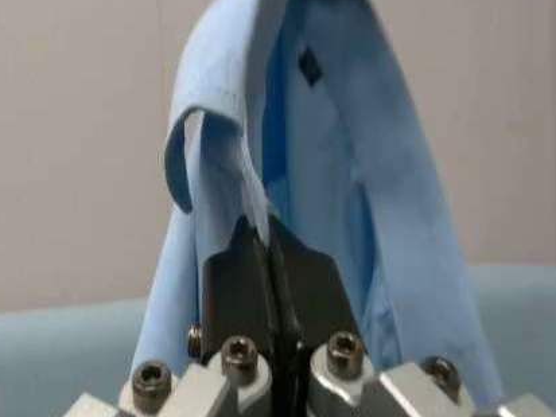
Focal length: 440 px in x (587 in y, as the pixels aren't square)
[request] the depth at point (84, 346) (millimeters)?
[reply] Maybe 522 mm.
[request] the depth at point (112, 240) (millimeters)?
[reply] Maybe 635 mm.
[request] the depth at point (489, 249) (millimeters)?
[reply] Maybe 840 mm.
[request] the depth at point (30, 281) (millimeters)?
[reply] Maybe 596 mm.
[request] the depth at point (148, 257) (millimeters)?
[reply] Maybe 652 mm.
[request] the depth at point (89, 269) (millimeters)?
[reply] Maybe 623 mm.
